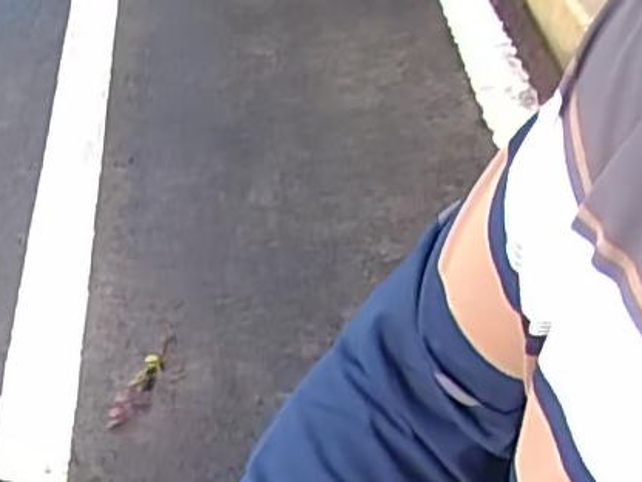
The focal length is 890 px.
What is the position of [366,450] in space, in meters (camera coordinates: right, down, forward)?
(0.020, 0.091, 0.386)

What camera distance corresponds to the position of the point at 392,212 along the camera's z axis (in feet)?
7.774

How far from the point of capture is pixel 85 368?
1849 mm

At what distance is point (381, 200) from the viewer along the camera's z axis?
2411 millimetres

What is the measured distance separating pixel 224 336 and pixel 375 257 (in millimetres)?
438

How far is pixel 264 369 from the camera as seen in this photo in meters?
1.885

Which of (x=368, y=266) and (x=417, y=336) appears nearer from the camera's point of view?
(x=417, y=336)

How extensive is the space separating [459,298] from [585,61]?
106mm

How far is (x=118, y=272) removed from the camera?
2.220m

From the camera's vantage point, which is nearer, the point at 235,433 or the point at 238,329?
the point at 235,433

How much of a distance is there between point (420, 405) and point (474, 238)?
0.263 ft

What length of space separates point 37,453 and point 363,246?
0.924 meters

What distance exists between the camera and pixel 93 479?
1704 mm

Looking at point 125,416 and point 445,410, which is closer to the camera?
point 445,410

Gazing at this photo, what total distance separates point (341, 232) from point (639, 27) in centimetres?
200.8

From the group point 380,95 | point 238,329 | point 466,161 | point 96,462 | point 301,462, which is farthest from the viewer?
point 380,95

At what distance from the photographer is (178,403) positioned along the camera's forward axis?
5.958ft

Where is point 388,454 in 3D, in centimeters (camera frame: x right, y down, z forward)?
(2.9, 9.3, 38.9)

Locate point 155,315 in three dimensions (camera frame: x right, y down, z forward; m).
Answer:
(-0.370, 0.167, 1.983)

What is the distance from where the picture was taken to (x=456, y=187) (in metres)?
2.448

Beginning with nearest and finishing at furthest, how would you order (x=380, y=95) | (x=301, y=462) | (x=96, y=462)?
(x=301, y=462) → (x=96, y=462) → (x=380, y=95)

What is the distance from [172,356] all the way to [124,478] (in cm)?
28.5

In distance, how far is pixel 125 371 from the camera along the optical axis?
1.868 metres
